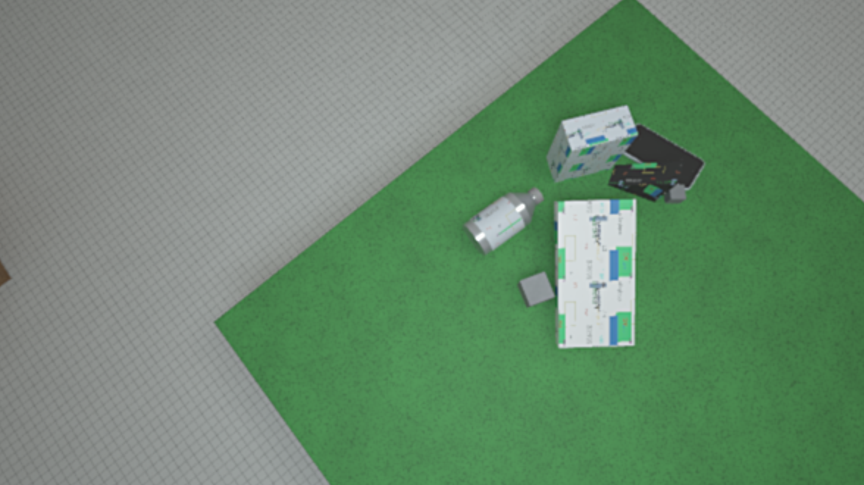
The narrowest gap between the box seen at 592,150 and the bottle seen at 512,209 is 51 mm.
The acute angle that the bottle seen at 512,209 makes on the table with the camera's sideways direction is 35 deg.
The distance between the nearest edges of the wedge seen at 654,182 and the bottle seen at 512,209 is 138 mm.
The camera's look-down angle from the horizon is 76 deg.
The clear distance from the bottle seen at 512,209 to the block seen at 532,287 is 72 mm.
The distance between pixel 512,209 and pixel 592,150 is 164 mm.
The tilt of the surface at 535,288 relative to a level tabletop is 0 deg.
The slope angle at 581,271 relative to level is 20 deg.
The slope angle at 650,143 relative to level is 0 deg.
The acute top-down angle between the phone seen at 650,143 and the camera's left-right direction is 35 deg.
